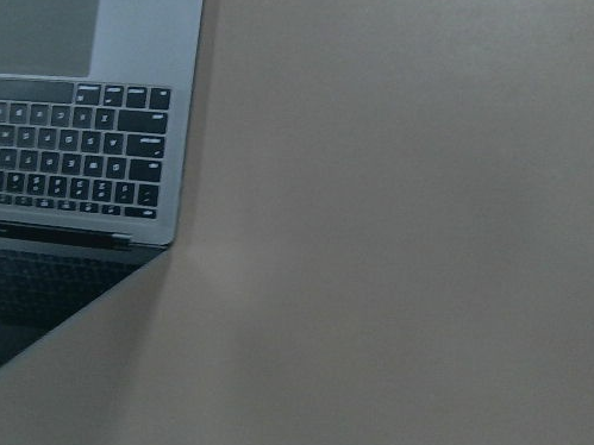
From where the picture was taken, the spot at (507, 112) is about 15 inches away.
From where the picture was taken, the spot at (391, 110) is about 15 inches away.
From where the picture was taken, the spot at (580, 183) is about 14 inches away.
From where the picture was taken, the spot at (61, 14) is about 17 inches away.
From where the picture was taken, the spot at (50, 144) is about 17 inches away.
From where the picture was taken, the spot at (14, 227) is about 17 inches away.
